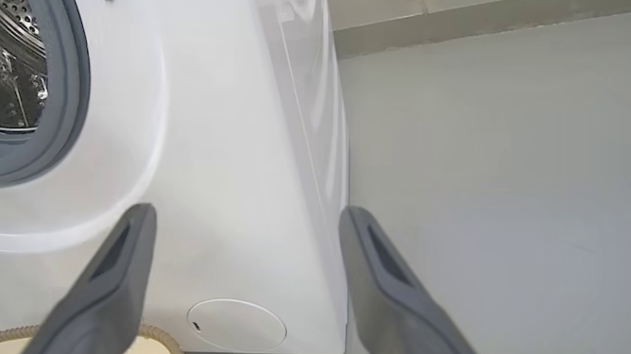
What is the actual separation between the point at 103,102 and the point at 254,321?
0.275 m

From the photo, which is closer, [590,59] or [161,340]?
[161,340]

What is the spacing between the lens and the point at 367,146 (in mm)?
794

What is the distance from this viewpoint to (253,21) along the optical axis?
266 millimetres

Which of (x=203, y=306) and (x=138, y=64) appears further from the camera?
(x=203, y=306)

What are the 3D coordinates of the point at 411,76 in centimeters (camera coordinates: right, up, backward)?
(18.5, 19.6, -92.8)

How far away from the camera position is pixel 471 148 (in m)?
0.747

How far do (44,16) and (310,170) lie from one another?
8.82 inches

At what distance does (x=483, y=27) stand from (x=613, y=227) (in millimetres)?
506

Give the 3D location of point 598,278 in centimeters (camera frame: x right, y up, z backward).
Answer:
(30.3, -10.9, -55.9)

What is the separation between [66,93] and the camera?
32.3 centimetres

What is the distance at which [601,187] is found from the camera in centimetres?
65.0

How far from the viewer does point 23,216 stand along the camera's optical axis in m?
0.423

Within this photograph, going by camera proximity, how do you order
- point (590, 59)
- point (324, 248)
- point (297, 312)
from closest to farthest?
point (324, 248) < point (297, 312) < point (590, 59)

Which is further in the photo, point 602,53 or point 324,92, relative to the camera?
point 602,53

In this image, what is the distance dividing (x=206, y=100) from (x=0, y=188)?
0.260 metres

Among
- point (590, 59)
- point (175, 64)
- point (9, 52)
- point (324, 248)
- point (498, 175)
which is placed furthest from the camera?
point (590, 59)

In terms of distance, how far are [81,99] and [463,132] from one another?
0.609 meters

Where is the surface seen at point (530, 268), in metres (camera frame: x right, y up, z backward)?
(0.243, -0.103, -0.581)

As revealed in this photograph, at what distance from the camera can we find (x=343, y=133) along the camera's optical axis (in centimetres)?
68.9

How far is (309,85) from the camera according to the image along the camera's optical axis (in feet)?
1.318

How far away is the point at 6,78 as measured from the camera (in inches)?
20.61

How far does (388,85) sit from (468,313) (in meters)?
0.497
